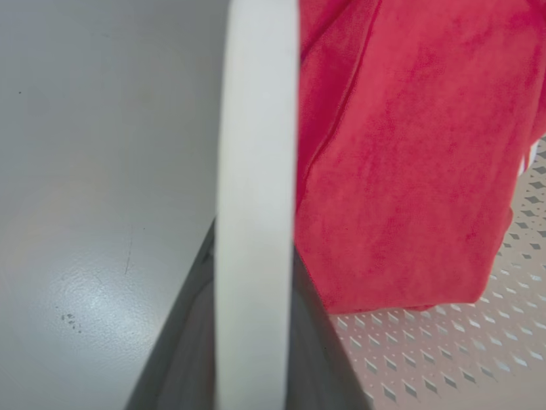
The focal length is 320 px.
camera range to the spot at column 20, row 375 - 7.9 in
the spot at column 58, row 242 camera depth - 7.5 in
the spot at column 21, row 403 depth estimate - 8.1 in
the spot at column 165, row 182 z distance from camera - 7.8 in
